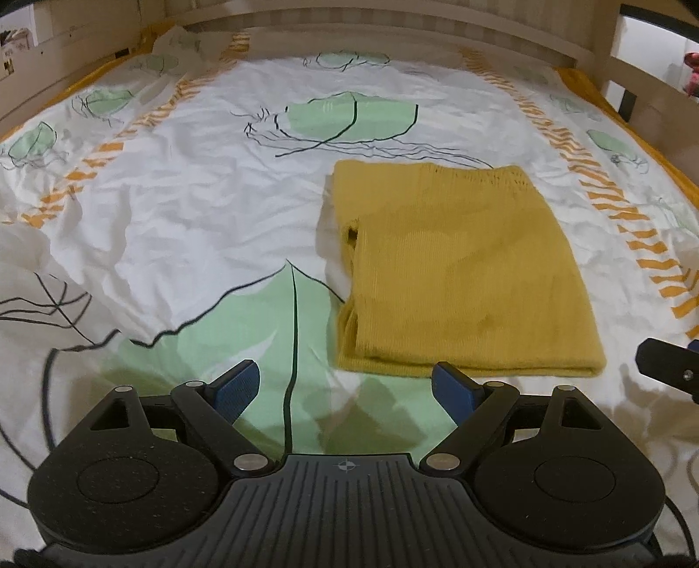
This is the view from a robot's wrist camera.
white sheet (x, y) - x=175, y=210
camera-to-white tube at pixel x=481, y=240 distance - Not in frame.
